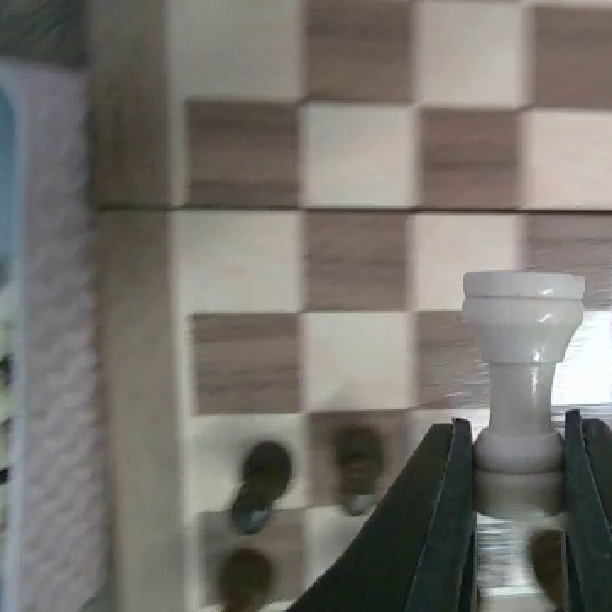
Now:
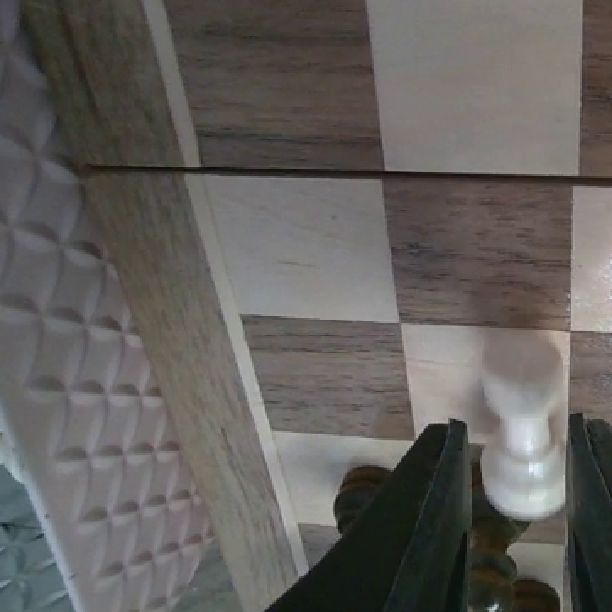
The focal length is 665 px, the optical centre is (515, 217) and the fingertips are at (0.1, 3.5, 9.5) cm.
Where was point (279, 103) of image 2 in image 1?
[242, 165]
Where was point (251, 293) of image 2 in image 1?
[198, 296]
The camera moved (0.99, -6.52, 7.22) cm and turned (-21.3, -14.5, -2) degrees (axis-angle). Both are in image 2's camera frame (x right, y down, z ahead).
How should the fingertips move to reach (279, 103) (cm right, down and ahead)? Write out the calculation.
In image 1: (242, 165)
Lens distortion: small
Without the rotation = (242, 165) rotated by (21.3, 14.5, 2) degrees = (414, -99)
Disparity in y = -99 - 103 = -202 px
Pixels from centre = -99 - 217 = -316 px
Depth = (focal length · move down - pixels from centre · move ahead) / disparity = (665 · (-6.52) - (-316) · 7.22) / (-202) = (-4335.8 - (-2281.52)) / (-202) = -2054.28 / (-202) = 10.2 cm
Right of the camera = (x - centre x) · depth / focal length = (279 - 515) · 10.2 / 665 = -3.6 cm
Down from the camera = (y - centre y) · depth / focal length = (103 - 217) · 10.2 / 665 = -1.7 cm
Offset = (right, down, depth) - fingertips = (-3.6, -1.7, 10.2) - (0.1, 3.5, 9.5) = (-3.7, -5.2, 0.7) cm
Between the fingers? no
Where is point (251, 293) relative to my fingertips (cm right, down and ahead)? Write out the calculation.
In image 1: (198, 296)
Lens distortion: small
Without the rotation = (198, 296) rotated by (21.3, 14.5, 2) degrees = (384, 39)
Disparity in y = 39 - 293 = -254 px
Pixels from centre = 39 - 217 = -178 px
Depth = (focal length · move down - pixels from centre · move ahead) / disparity = (665 · (-6.52) - (-178) · 7.22) / (-254) = (-4335.8 - (-1285.16)) / (-254) = -3050.64 / (-254) = 12.0 cm
Right of the camera = (x - centre x) · depth / focal length = (251 - 515) · 12.0 / 665 = -4.8 cm
Down from the camera = (y - centre y) · depth / focal length = (293 - 217) · 12.0 / 665 = 1.4 cm
Offset = (right, down, depth) - fingertips = (-4.8, 1.4, 12.0) - (0.1, 3.5, 9.5) = (-4.9, -2.1, 2.5) cm
Between the fingers? no
